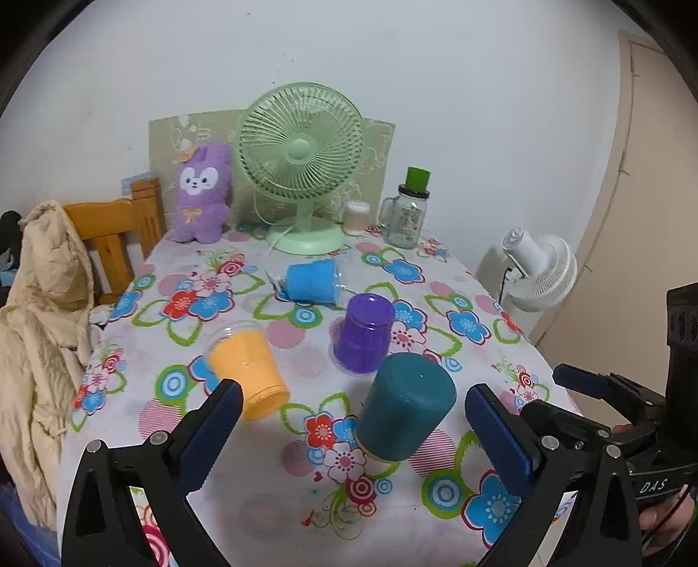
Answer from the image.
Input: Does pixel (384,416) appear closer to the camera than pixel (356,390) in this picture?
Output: yep
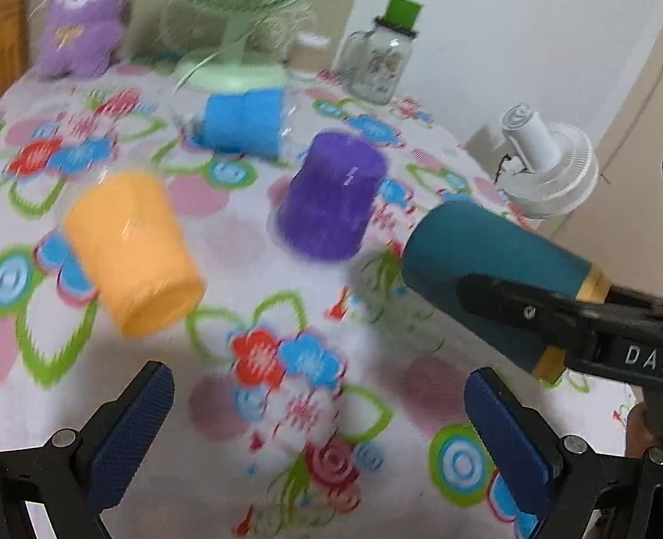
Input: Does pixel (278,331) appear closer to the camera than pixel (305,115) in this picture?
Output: yep
